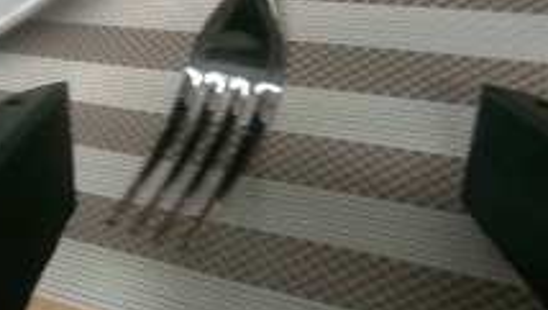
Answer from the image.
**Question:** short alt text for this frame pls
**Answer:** Fork on a striped mat between gripper jaws

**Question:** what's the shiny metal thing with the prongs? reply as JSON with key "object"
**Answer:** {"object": "fork"}

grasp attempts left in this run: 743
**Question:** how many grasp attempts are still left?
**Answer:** There are 743 grasp attempts left in this run.

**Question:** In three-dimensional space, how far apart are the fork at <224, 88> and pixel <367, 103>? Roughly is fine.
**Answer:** approximately 34 mm

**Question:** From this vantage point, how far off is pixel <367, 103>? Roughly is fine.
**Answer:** approximately 127 mm

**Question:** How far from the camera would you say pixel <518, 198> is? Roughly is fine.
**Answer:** approximately 85 mm

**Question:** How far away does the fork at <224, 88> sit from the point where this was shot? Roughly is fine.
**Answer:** approximately 134 mm

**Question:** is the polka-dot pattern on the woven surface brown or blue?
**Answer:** It isn't polka-dot, the woven surface has brown and whitish stripes.

